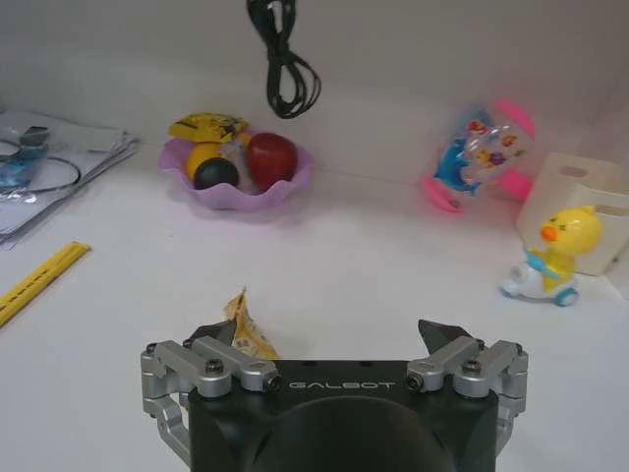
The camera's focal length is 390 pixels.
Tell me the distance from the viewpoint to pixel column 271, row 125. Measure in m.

About 0.642 meters

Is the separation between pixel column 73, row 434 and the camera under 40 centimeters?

Yes

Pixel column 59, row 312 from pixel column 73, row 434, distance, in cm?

About 12.7 centimeters

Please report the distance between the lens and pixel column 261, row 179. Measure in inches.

About 21.9 inches

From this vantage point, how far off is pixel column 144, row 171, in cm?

About 59.2 centimeters

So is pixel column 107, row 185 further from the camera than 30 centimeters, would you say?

Yes

